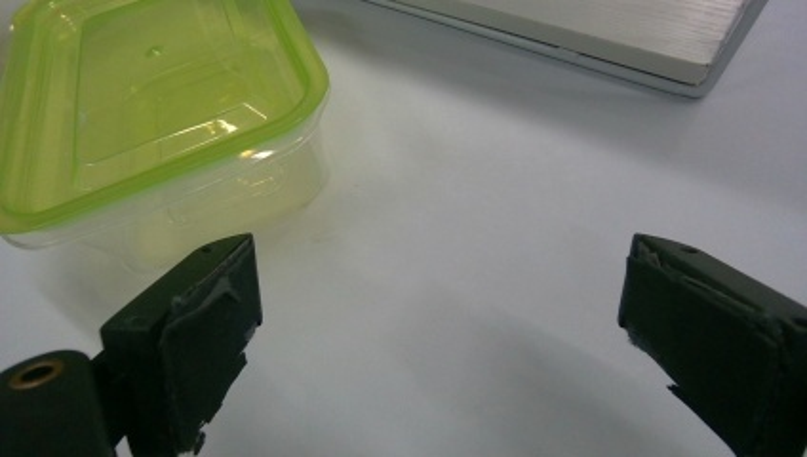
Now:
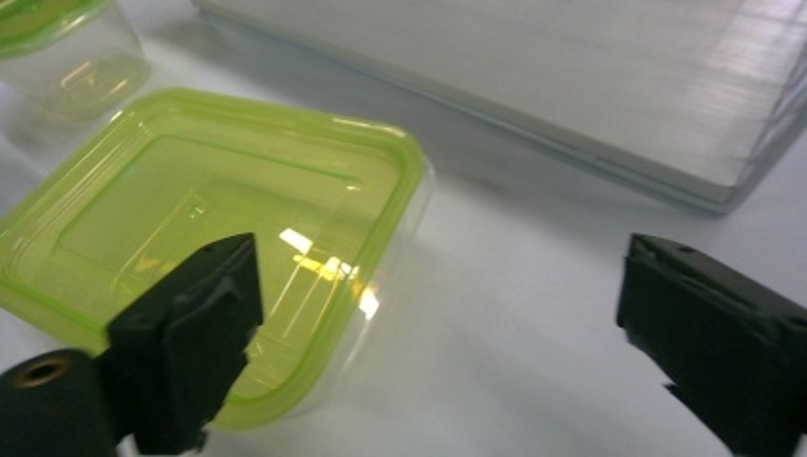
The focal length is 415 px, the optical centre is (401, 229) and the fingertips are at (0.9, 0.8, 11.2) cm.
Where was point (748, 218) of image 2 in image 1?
[722, 101]
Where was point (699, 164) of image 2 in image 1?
[675, 48]
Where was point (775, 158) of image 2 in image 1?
[748, 23]
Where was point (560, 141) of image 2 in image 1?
[541, 41]
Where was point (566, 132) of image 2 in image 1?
[547, 29]
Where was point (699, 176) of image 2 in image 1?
[676, 57]
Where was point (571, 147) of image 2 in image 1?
[552, 45]
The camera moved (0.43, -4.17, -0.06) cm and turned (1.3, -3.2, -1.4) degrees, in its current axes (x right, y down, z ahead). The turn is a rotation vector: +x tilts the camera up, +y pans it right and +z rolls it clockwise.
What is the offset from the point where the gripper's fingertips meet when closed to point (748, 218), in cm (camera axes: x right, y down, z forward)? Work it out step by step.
In image 1: (722, 101)
Lens distortion: small
Without the rotation = (722, 101) rotated by (-1.3, 3.2, 1.4) degrees = (762, 114)
Disparity in y = 114 - 218 = -104 px
Pixels from centre = 114 - 229 = -115 px
Depth = (focal length * move down - pixels from centre * move ahead) / disparity = (415 * (-4.17) - (-115) * (-0.06)) / (-104) = (-1730.55 - 6.9) / (-104) = -1737.45 / (-104) = 16.7 cm
Right of the camera: about 14.2 cm
Down from the camera: about -0.5 cm
From the fingertips = (right, down, depth) - fingertips = (14.2, -0.5, 16.7) - (0.9, 0.8, 11.2) = (13.3, -1.3, 5.5) cm
Would closing now pinch that exact spot? no
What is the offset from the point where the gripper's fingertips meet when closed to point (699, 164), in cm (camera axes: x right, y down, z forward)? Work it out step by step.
In image 1: (675, 48)
Lens distortion: small
Without the rotation = (675, 48) rotated by (-1.3, 3.2, 1.4) degrees = (711, 59)
Disparity in y = 59 - 164 = -105 px
Pixels from centre = 59 - 229 = -170 px
Depth = (focal length * move down - pixels from centre * move ahead) / disparity = (415 * (-4.17) - (-170) * (-0.06)) / (-105) = (-1730.55 - 10.2) / (-105) = -1740.75 / (-105) = 16.6 cm
Right of the camera: about 12.1 cm
Down from the camera: about -2.6 cm
From the fingertips = (right, down, depth) - fingertips = (12.1, -2.6, 16.6) - (0.9, 0.8, 11.2) = (11.2, -3.4, 5.4) cm
Would closing now pinch that exact spot? no
